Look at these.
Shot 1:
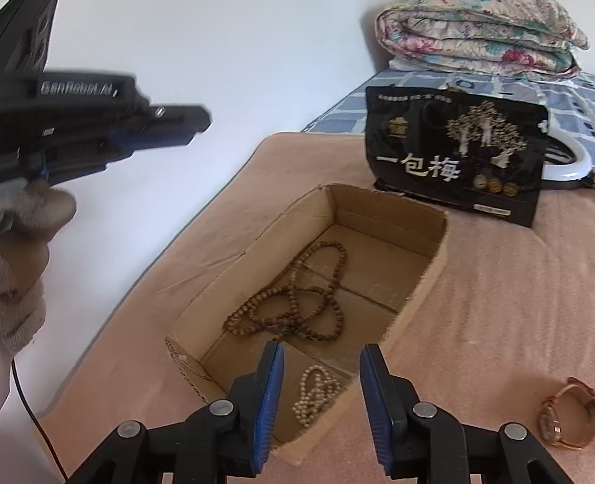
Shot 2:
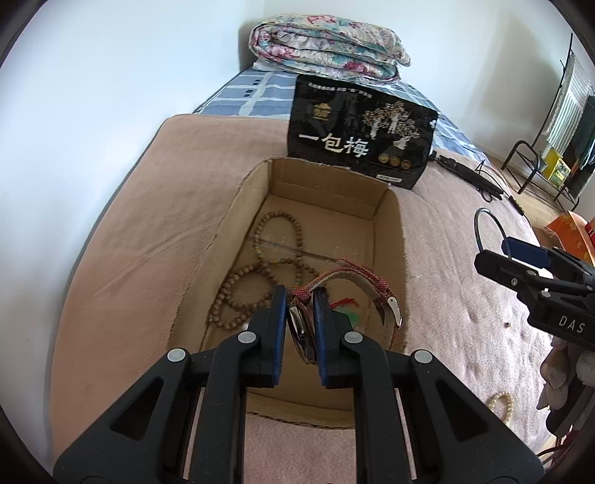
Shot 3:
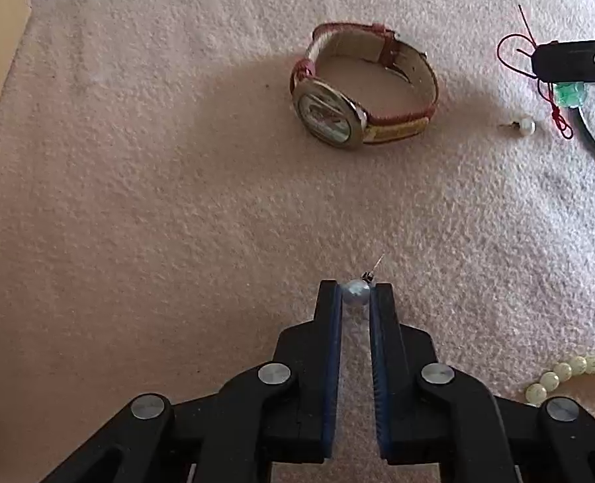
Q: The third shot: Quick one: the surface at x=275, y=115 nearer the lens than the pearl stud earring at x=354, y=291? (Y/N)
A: N
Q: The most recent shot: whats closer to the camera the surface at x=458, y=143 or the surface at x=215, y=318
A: the surface at x=215, y=318
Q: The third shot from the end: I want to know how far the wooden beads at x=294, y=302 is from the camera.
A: 312 millimeters
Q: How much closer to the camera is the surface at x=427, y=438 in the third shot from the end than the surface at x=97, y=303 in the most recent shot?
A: 70 millimeters
